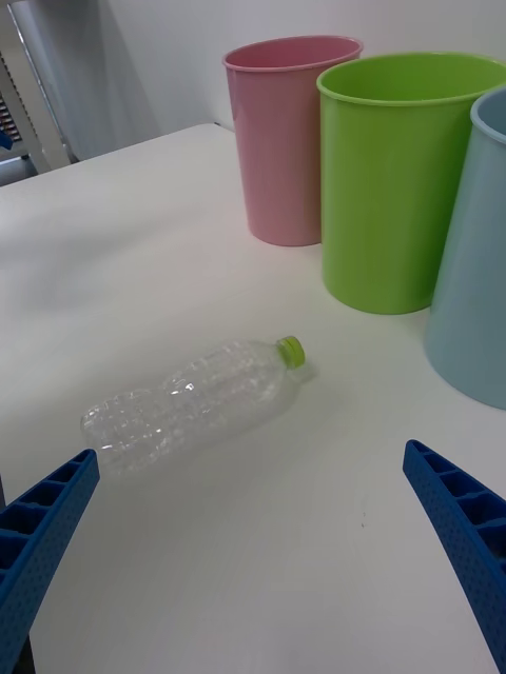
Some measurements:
Please compare the spot at pixel (51, 212) and the green bin at (400, 178) and say which is nearer to the camera.
Answer:
The green bin at (400, 178)
As seen in the photo, which lies farther from the camera: the spot at pixel (341, 211) or the blue bin at (479, 263)?
Answer:
The spot at pixel (341, 211)
Which of the spot at pixel (235, 452) and the spot at pixel (88, 377) is at the greater distance from the camera?
Answer:
The spot at pixel (88, 377)
Which one's nearer, the pink bin at (286, 136) or the spot at pixel (214, 437)?
Answer:
The spot at pixel (214, 437)
Is the distance from the camera to the spot at pixel (141, 56) smaller than the distance from the camera to the spot at pixel (83, 97)? Write 1 for yes and 0 for no.
Answer:
1
